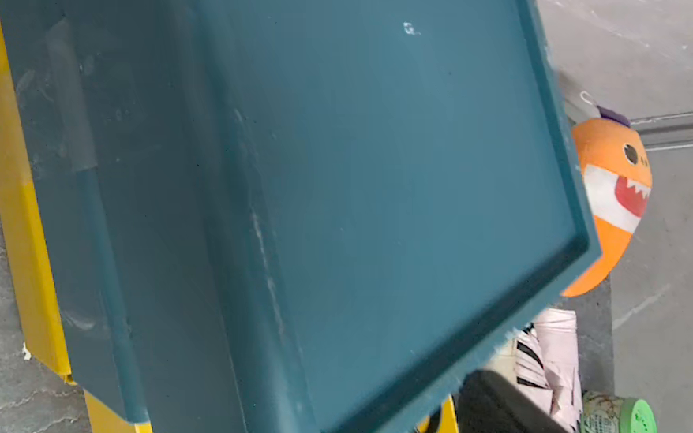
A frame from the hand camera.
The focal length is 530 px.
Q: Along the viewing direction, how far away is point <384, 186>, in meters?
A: It's 0.169 m away.
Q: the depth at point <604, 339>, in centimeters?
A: About 83.1 cm.
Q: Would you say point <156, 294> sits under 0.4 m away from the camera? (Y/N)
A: Y
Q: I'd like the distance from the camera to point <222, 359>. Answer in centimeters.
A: Somewhere near 13.4 cm.
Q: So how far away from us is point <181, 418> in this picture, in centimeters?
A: Looks like 15.7 cm.
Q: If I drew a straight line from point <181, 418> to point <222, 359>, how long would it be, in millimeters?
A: Looks like 36 mm.
